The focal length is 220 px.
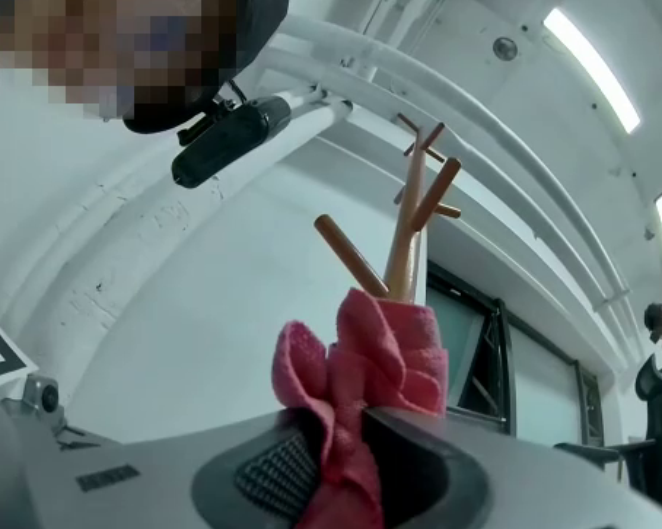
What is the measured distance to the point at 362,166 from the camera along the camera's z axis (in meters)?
1.008

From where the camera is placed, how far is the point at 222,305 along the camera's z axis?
0.470 meters

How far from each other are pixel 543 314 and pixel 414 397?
1866 mm

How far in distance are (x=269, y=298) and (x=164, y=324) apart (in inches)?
9.57

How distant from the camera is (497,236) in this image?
1145 mm

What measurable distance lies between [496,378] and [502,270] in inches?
25.55

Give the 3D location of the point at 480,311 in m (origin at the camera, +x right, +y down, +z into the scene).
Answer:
(0.982, 0.284, 1.240)

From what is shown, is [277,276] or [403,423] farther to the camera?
[277,276]

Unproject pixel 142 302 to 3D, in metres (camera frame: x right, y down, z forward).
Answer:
(-0.415, 0.069, 0.399)

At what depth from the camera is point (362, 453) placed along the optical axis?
8.2cm

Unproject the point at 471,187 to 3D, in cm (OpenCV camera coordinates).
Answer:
(82.1, -48.2, 115.2)

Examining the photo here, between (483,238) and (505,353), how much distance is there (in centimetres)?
70.3

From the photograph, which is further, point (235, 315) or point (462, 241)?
point (462, 241)

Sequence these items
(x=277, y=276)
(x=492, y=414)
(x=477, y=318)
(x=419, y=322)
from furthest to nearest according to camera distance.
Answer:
(x=477, y=318), (x=492, y=414), (x=277, y=276), (x=419, y=322)

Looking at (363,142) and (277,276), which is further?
(363,142)

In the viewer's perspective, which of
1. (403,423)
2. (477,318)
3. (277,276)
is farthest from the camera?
(477,318)

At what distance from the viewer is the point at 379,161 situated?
3.573 ft

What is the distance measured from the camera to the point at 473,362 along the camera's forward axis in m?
1.059

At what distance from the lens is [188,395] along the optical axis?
1.135 ft

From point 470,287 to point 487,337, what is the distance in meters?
0.338

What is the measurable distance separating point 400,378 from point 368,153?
117.8 centimetres

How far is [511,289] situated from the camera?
117.3 cm

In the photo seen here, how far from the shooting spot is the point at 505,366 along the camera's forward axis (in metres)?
0.967
